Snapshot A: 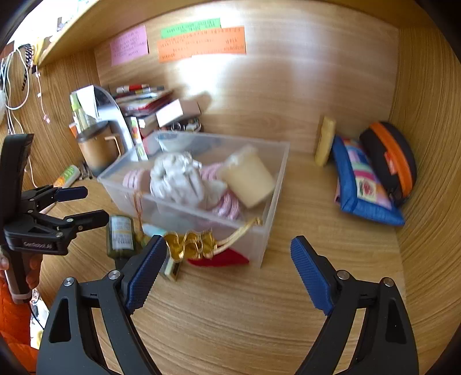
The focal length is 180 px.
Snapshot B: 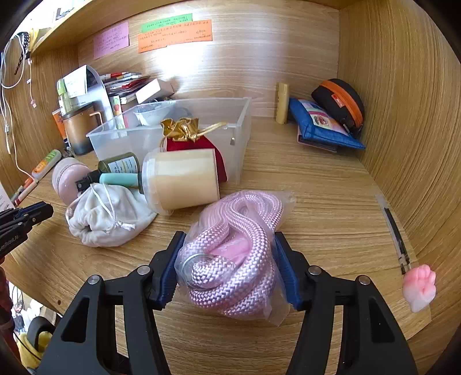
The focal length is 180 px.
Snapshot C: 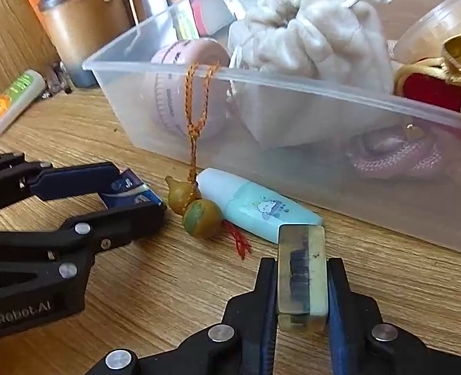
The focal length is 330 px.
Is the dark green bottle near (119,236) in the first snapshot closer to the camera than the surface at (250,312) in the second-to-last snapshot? No
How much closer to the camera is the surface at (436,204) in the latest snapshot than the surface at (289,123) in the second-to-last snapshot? 289 millimetres
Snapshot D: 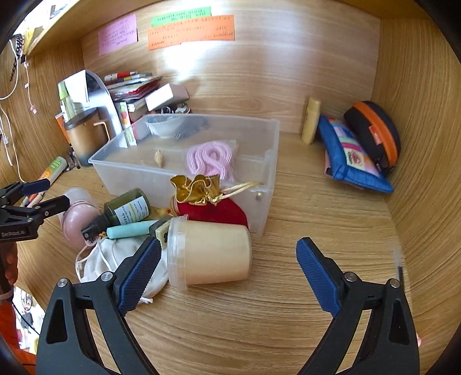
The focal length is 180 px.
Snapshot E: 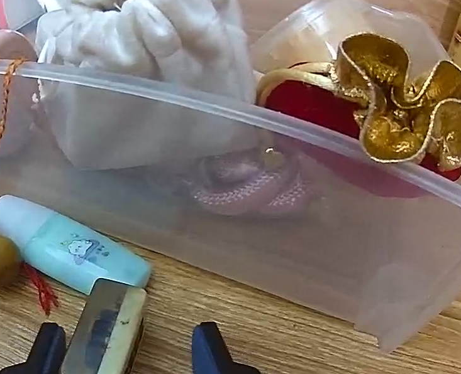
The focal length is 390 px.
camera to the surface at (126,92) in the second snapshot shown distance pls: 318 millimetres
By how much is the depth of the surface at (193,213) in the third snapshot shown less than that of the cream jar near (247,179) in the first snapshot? 63 millimetres
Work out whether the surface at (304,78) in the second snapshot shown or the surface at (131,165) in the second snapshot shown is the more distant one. The surface at (304,78) in the second snapshot shown
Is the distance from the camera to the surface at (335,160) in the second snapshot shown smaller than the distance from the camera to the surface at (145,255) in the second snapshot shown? No
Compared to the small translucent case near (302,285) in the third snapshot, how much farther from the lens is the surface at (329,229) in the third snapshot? 53 millimetres
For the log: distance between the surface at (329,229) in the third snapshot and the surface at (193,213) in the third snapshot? 65 millimetres
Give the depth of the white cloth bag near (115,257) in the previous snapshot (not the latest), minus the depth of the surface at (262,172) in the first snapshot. -88 millimetres
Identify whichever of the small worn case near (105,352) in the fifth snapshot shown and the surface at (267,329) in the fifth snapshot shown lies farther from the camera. The surface at (267,329) in the fifth snapshot shown
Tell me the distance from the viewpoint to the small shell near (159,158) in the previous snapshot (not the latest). 294 millimetres
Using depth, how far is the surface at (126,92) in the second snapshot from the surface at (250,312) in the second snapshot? 453 millimetres
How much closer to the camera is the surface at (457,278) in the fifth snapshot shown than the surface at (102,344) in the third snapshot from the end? 43 millimetres
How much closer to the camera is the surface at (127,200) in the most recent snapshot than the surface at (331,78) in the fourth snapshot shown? 144 millimetres
